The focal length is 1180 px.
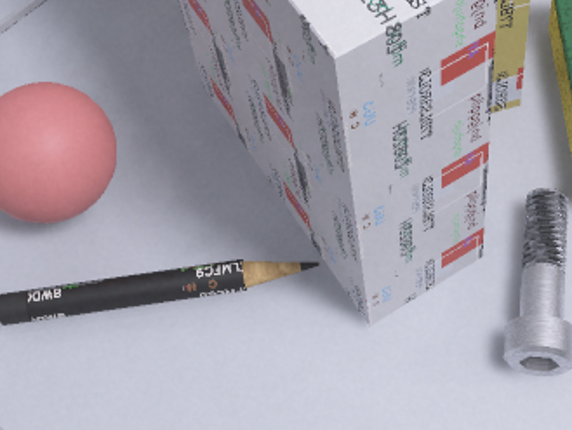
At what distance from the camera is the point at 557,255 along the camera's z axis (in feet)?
1.715

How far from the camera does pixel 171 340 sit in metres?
0.549

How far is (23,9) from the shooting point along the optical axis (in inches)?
25.51

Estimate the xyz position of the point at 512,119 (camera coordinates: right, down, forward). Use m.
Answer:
(0.114, -0.048, 0.585)

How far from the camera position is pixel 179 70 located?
0.623m

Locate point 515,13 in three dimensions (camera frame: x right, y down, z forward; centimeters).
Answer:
(10.3, -9.1, 52.0)

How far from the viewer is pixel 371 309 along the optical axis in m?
0.526

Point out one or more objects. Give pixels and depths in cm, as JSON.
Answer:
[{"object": "marker", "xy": [139, 289], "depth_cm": 54.8}, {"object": "box", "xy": [322, 6], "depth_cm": 37.1}]

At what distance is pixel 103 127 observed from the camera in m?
0.554

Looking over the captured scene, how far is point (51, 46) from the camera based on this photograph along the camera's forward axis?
641 millimetres

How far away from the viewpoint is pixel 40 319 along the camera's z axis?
0.555 metres
